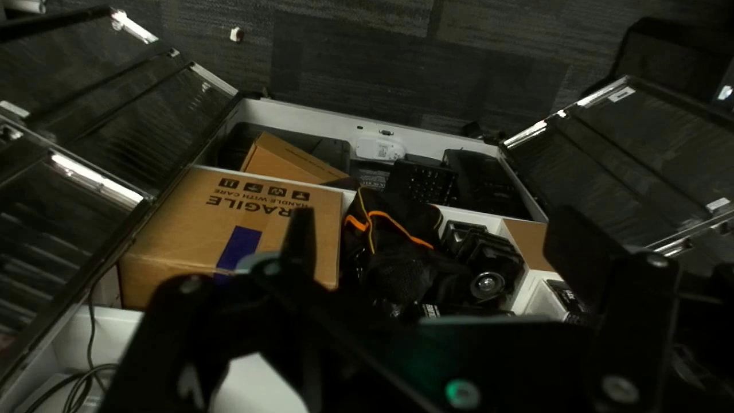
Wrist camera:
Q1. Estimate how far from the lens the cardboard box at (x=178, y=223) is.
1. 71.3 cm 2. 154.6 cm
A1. 1

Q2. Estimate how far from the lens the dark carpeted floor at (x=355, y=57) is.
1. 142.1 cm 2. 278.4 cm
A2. 1

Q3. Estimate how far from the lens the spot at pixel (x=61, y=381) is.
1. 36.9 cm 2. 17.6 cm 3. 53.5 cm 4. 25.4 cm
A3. 3

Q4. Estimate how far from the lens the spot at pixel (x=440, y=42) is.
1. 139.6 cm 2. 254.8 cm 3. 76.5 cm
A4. 1

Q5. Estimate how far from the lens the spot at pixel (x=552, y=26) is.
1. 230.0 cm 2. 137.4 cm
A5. 2

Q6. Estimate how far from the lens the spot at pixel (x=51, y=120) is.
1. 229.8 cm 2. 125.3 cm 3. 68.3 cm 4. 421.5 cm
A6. 3

